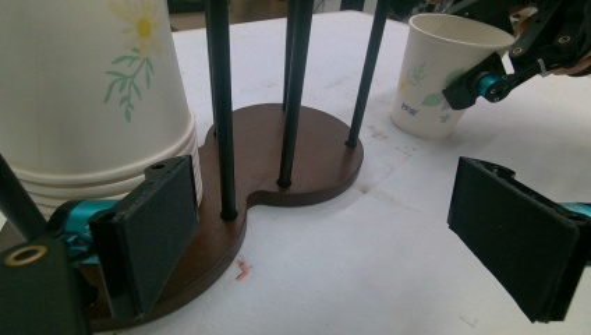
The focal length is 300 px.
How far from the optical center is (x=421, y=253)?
157 millimetres

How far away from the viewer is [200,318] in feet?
0.393

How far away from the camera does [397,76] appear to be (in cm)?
36.4

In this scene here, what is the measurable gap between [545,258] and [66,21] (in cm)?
12.7

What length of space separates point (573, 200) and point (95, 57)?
0.281 meters

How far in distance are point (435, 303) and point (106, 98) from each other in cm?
15.3

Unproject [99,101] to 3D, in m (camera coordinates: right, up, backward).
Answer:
(-0.060, 0.020, -0.092)

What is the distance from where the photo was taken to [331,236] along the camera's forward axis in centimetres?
16.0

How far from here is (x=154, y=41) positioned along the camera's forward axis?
0.323ft

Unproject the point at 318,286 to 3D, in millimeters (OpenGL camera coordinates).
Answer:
(10, -54, -136)

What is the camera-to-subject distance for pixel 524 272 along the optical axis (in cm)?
6.7

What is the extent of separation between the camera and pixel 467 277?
14.9cm

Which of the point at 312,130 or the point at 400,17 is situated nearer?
the point at 312,130

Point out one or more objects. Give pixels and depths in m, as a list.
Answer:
- single upright paper cup (436, 77): 0.219 m

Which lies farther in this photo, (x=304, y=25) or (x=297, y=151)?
(x=297, y=151)

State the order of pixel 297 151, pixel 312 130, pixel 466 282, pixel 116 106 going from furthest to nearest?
pixel 312 130 > pixel 297 151 > pixel 466 282 > pixel 116 106

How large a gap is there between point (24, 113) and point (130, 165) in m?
0.032

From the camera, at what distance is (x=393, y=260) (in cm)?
15.2
